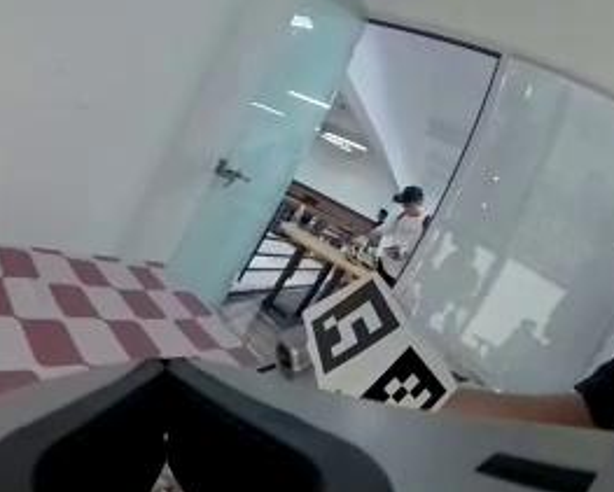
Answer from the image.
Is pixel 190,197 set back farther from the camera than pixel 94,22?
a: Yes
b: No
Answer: a
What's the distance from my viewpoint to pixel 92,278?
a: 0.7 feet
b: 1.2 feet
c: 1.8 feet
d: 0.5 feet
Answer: c
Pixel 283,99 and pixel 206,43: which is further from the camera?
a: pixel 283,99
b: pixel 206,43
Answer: a
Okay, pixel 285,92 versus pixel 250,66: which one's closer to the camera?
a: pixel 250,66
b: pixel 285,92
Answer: a
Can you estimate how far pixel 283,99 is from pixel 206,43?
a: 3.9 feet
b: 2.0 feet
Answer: b
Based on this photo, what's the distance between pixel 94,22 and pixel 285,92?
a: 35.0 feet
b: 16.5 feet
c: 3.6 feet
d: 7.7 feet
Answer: c
